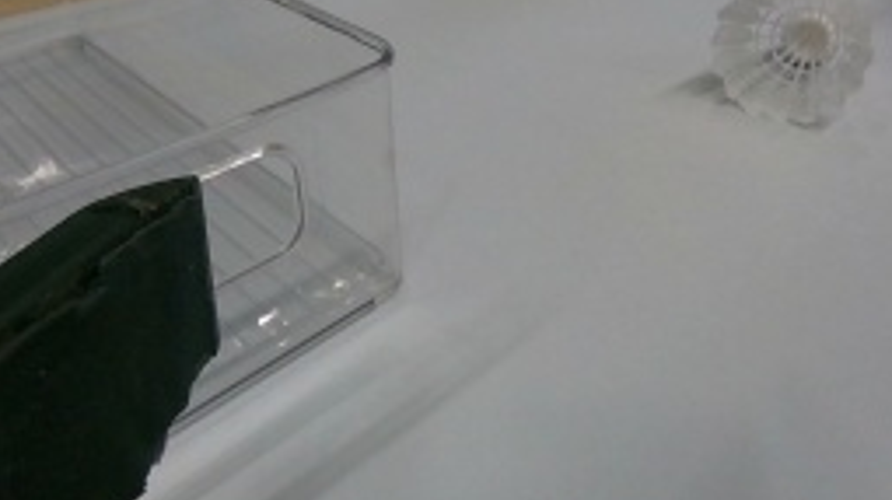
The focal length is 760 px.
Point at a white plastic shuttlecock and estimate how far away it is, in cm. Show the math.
Location: (788, 47)
Endpoints: (718, 24), (860, 72)
Size in the image = √((860 − 718)² + (72 − 24)²) = 150 px
Physical size ≈ 6.1 cm
Depth = focal length × physical size / size in the image = 760 × 6.1 / 150 = 30.9 cm
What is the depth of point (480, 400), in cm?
20.0
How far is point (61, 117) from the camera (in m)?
0.307
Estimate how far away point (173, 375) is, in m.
0.080
